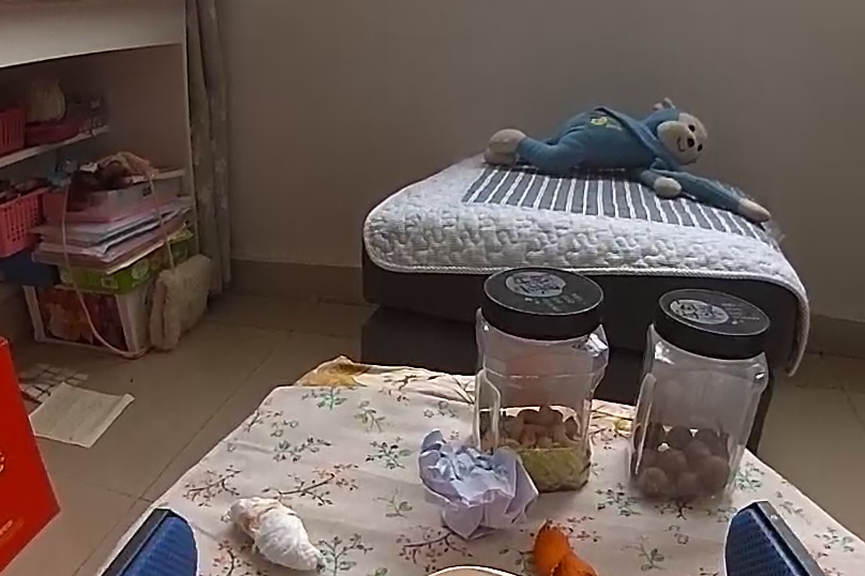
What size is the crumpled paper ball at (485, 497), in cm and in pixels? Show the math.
Real size ~ 7.8 cm
Opposite edges: (450, 439), (504, 529)
Apparent size = sqrt((504 - 450)**2 + (529 - 439)**2) = 105 px
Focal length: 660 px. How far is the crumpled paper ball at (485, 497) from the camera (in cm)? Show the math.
Distance from the camera = focal length * real size / apparent size = 660 * 7.8 / 105 = 49.0 cm
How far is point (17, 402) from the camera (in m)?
0.729
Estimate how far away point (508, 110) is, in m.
1.292
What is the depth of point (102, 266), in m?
1.096
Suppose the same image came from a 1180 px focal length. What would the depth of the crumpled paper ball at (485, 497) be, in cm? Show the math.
Distance from the camera = focal length * real size / apparent size = 1180 * 7.8 / 105 = 87.7 cm
